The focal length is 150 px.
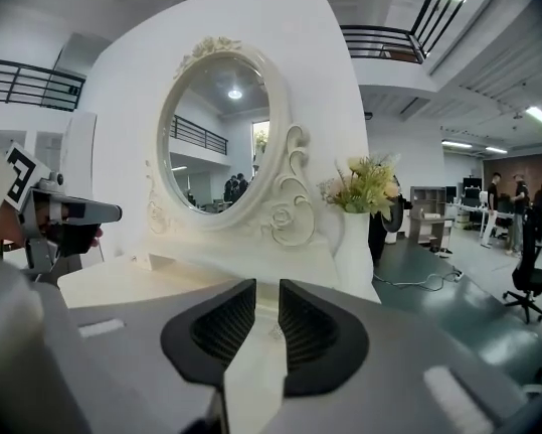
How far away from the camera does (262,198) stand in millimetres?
419

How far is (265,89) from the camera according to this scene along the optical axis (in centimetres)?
36.9

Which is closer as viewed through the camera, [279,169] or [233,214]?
[279,169]

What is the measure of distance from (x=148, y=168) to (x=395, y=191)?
873 millimetres

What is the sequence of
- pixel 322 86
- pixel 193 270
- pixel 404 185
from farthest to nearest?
pixel 404 185 → pixel 193 270 → pixel 322 86

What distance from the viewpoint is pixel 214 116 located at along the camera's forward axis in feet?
1.548

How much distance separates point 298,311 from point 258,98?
0.526 m

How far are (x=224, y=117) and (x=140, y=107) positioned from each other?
53.1 cm

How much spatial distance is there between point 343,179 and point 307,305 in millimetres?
302

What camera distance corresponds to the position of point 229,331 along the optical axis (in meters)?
0.080

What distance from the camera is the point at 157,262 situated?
0.497m

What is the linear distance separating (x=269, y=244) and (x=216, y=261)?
0.156m

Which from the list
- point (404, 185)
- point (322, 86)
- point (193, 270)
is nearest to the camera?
point (322, 86)

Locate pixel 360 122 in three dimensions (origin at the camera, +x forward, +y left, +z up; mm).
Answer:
(340, -249, 256)

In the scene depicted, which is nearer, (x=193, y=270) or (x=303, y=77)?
(x=303, y=77)

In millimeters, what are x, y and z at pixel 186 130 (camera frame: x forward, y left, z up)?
(513, 344, 349)

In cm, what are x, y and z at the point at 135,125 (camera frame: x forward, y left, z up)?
(52.8, 68.4, 45.1)

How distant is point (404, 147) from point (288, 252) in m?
3.843

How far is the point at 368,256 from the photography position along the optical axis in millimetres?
338

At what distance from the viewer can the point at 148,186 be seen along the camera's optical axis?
1.830 ft

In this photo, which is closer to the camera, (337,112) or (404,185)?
(337,112)

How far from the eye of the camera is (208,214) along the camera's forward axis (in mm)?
501

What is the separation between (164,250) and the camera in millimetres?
466
